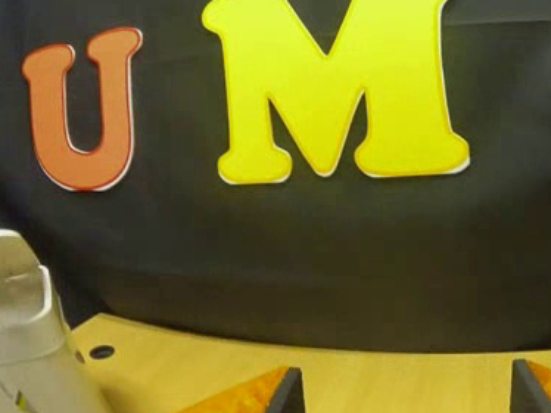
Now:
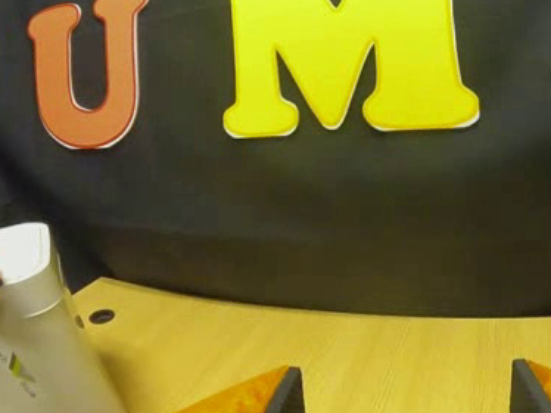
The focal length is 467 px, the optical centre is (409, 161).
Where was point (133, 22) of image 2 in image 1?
[126, 66]
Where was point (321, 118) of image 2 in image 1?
[314, 165]
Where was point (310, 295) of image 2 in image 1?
[308, 334]
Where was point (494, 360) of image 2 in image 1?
[490, 389]
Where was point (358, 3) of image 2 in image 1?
[348, 51]
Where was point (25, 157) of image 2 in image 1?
[23, 198]
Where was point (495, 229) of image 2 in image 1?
[488, 268]
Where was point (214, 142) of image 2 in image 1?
[209, 187]
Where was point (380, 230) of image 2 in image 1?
[375, 272]
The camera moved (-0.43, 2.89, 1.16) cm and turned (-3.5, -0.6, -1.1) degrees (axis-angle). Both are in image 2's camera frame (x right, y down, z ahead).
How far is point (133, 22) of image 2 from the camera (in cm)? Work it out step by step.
Same point in image 1: (126, 66)
Lens distortion: too large to triangulate
Depth by eye ≈ 63.7 cm
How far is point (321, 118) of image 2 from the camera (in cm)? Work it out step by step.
Same point in image 1: (314, 165)
Lens distortion: too large to triangulate
Depth by eye ≈ 63.6 cm
